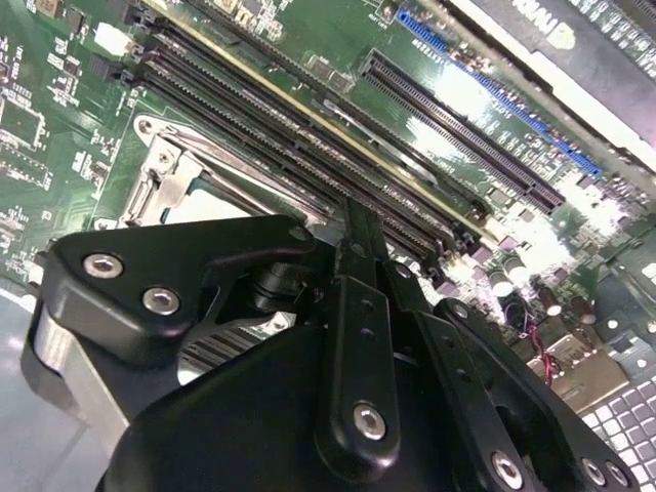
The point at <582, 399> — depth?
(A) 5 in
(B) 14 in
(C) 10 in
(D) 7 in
D

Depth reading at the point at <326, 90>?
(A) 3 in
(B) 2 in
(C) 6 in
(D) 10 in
C

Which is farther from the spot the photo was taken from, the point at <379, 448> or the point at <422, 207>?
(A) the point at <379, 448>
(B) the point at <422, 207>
B

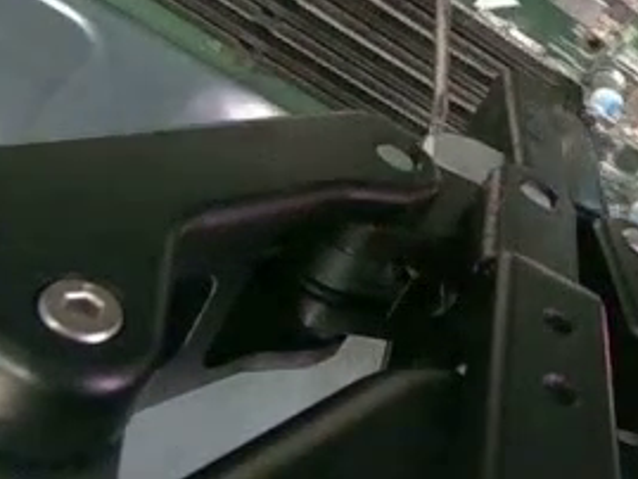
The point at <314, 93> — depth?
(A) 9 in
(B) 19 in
A

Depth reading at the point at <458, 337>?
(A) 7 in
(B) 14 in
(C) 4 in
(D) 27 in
C

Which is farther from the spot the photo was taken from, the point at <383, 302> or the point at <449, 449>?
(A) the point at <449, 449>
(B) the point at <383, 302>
B

